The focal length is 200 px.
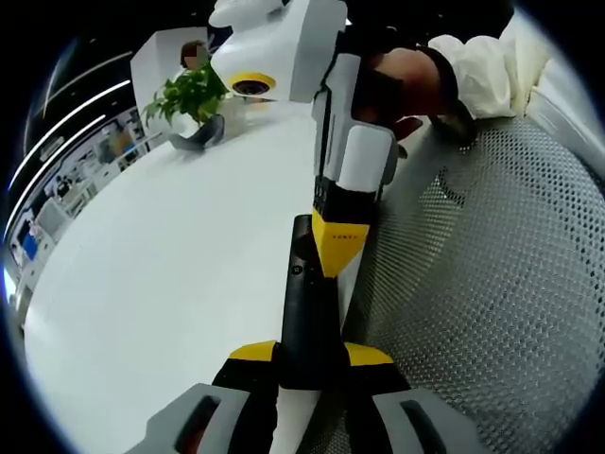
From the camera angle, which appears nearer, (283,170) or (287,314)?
(287,314)

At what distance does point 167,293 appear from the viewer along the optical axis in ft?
0.508

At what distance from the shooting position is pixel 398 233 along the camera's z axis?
6.57 inches

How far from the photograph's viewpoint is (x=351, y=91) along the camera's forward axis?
0.205ft

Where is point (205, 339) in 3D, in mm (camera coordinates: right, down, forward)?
(-83, 75, 126)

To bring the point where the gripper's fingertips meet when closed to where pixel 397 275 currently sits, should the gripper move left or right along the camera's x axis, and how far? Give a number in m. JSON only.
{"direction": "right", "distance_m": 0.069}

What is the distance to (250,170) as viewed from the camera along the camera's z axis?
0.312 m

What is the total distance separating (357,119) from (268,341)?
118mm

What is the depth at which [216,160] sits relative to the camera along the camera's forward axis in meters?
0.375

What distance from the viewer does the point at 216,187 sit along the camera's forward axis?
0.283 m

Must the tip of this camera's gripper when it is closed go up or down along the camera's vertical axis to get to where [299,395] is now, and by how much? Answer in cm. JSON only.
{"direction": "down", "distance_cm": 4.5}

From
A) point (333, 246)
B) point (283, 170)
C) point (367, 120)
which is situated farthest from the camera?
point (283, 170)

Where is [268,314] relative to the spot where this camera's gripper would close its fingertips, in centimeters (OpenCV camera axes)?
(-3.0, 0.4, 1.7)

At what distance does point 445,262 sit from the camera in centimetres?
11.5

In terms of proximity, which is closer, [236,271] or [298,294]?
[298,294]

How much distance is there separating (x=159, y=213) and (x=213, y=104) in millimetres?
383

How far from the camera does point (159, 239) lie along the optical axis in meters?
0.210

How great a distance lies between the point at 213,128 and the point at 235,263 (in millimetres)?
500

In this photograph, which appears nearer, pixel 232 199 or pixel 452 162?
pixel 452 162

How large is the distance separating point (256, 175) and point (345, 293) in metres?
0.236

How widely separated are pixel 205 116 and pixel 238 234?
501 millimetres

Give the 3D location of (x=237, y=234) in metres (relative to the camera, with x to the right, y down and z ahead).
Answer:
(-0.081, -0.009, 0.205)

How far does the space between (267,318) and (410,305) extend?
10.4 centimetres

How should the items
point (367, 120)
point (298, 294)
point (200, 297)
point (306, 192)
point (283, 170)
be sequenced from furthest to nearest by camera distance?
point (283, 170), point (306, 192), point (200, 297), point (298, 294), point (367, 120)

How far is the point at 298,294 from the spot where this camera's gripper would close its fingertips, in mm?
18

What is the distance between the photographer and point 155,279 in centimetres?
16.6

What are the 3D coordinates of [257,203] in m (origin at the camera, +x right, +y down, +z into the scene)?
(-0.068, -0.048, 0.240)
